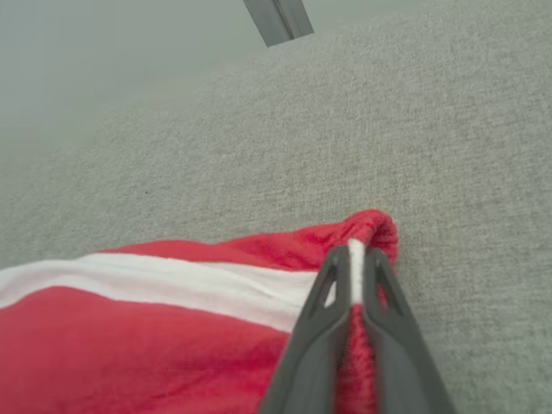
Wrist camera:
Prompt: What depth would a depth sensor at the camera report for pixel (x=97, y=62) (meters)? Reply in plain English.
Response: Close to 0.670 metres.

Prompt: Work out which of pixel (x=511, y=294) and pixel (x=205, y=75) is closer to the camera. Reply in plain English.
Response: That would be pixel (x=511, y=294).

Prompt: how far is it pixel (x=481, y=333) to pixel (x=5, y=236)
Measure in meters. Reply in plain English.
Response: Just about 0.253 metres.

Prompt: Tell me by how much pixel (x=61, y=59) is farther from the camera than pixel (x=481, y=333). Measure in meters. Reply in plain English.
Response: Around 0.588 metres, I think.

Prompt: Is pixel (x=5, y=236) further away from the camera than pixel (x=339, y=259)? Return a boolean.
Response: true

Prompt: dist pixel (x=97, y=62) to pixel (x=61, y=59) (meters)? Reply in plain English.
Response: Straight line: 0.058 metres.

